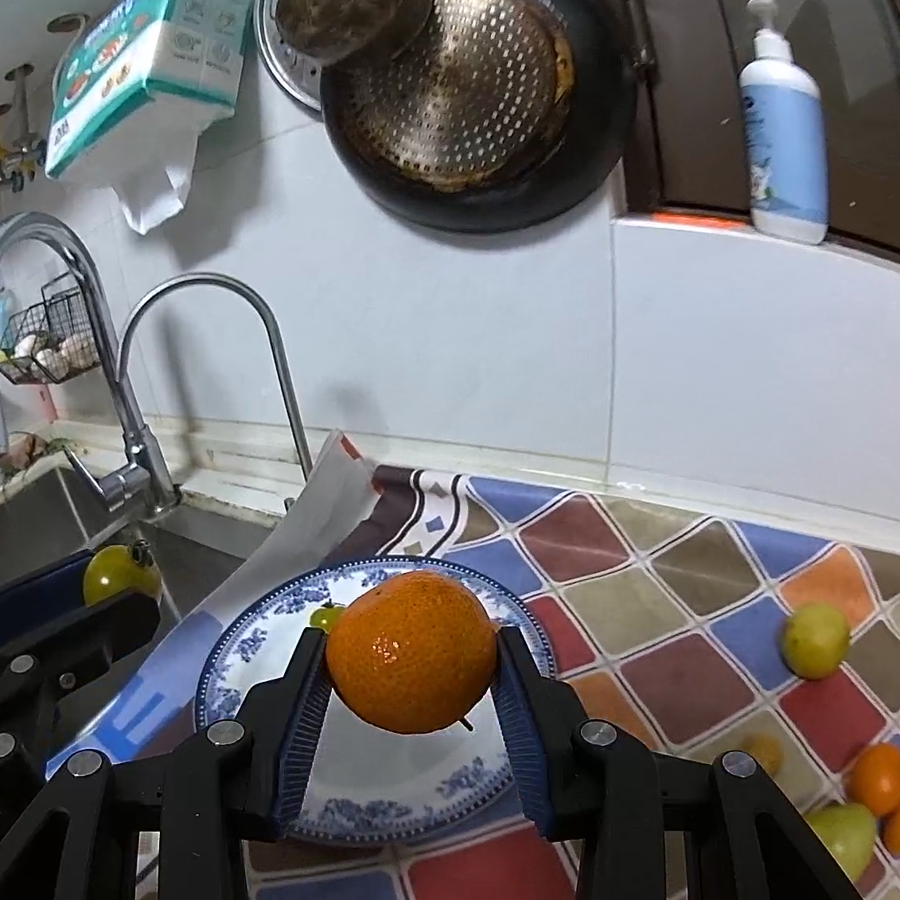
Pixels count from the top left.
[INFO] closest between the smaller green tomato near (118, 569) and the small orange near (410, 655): small orange
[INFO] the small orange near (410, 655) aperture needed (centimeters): 3.7
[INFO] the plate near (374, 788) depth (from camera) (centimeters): 21.8
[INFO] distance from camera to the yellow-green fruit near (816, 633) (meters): 0.210
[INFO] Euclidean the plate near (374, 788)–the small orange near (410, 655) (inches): 6.6
